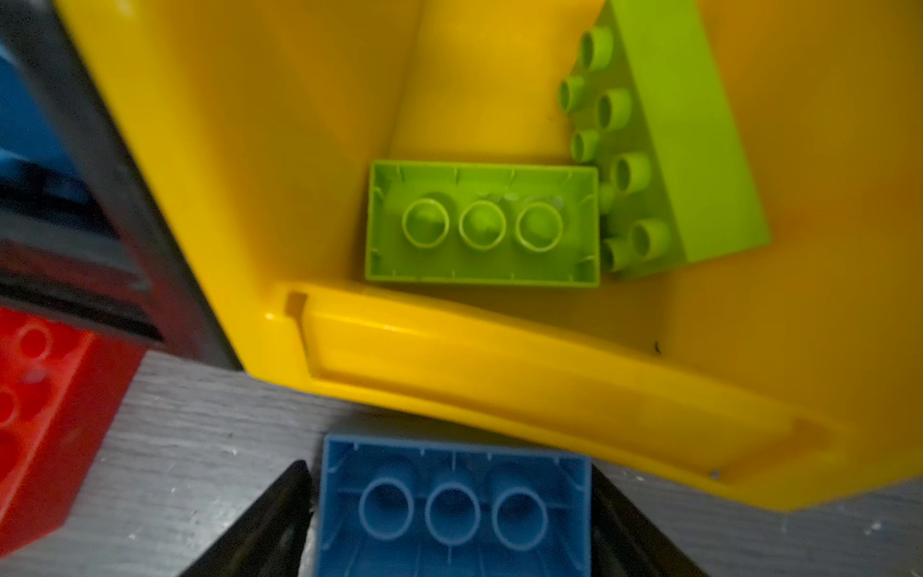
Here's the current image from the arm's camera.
[INFO] the lime green lego located at (463, 223) forward separation from fingertips along the gripper's pointing direction: 3 centimeters
[INFO] claw alignment to the yellow bin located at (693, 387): 5 centimeters to the right, 5 centimeters up
[INFO] jaw tip to the blue rectangular studded plastic brick located at (428, 508) distance: 2 centimeters
[INFO] planar end effector move to the lime green lego located at (463, 223): 1 centimeter to the right, 6 centimeters up
